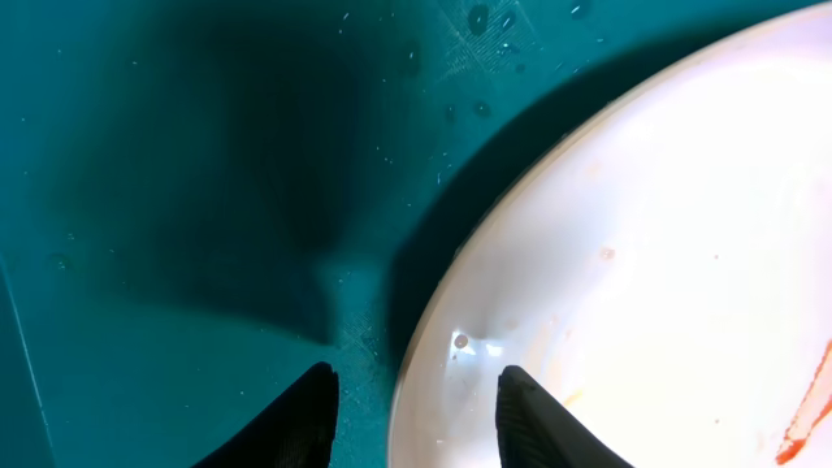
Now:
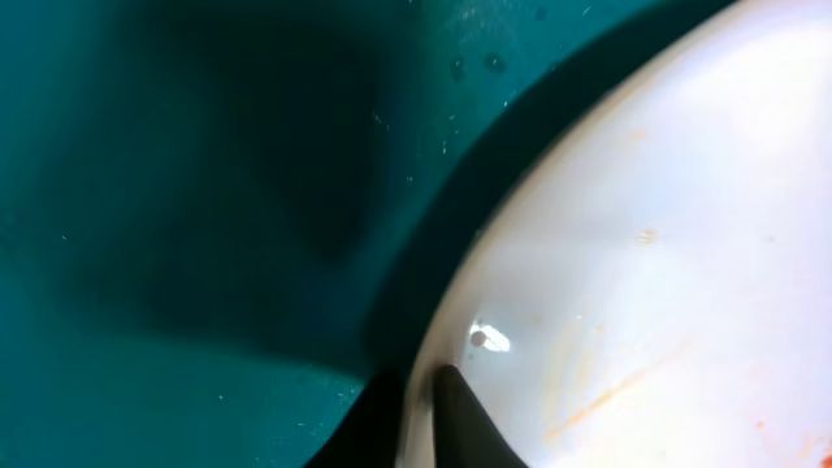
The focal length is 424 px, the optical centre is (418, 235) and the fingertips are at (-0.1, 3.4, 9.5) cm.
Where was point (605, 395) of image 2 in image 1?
[574, 394]
